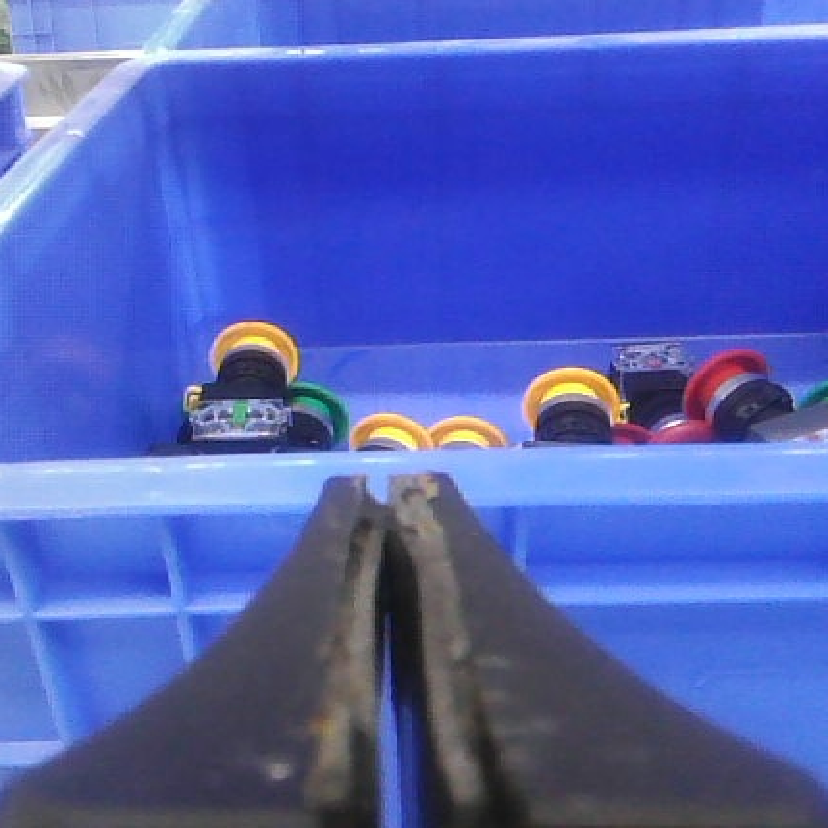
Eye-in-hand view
**how much to nudge the hand left or right for the red button at (726, 384)
Use cm.**
14.1 cm to the right

**In this wrist-cam shot, is the yellow-capped button at (251, 353) right of the fingers?**
nope

**The red button at (726, 384): how far in front of the fingers, along the direction the hand points (cm)?**
around 24.8 cm

